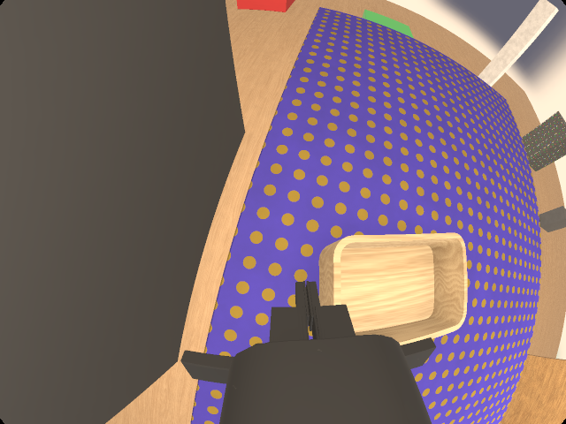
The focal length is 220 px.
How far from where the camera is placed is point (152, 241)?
1.844 feet

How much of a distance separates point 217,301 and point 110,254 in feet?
1.138

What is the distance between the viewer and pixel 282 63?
4.700ft

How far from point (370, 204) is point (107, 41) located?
0.504 metres

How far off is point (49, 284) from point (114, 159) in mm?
276

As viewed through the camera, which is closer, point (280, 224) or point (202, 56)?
point (280, 224)

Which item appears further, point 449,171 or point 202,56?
point 202,56

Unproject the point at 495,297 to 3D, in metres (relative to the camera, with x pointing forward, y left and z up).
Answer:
(0.244, -0.396, -0.159)

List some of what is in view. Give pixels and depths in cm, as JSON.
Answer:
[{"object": "bin", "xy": [397, 283], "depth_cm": 24.6}]

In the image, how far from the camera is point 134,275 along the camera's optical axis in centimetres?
48.9

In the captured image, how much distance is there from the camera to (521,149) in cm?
35.3

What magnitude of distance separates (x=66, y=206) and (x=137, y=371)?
0.638 m

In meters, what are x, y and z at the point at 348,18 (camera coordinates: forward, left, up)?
(0.419, -0.181, 0.539)

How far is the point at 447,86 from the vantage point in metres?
0.372

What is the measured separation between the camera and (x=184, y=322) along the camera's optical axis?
3.060ft

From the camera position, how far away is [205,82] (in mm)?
596

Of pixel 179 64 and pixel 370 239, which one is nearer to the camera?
pixel 370 239

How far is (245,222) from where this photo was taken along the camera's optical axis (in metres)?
0.261
